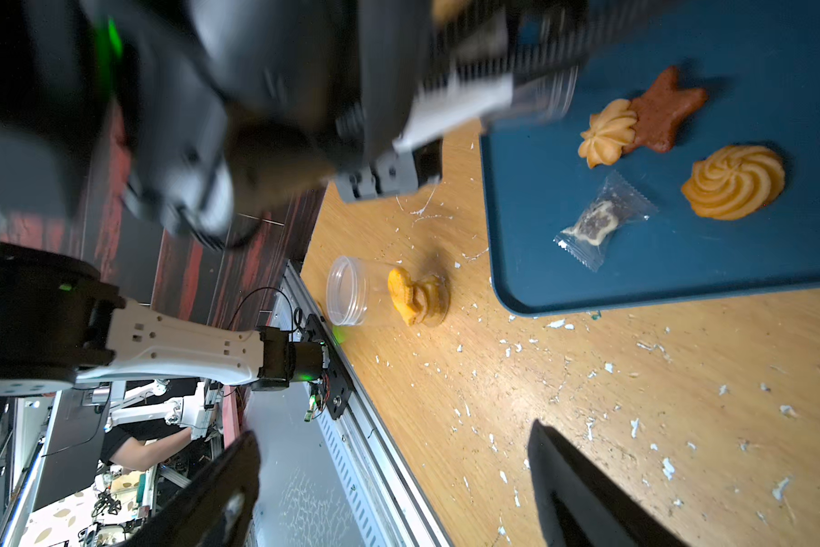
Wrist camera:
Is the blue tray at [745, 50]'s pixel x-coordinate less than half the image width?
no
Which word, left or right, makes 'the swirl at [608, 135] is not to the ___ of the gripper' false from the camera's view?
right
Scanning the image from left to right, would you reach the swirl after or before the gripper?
after
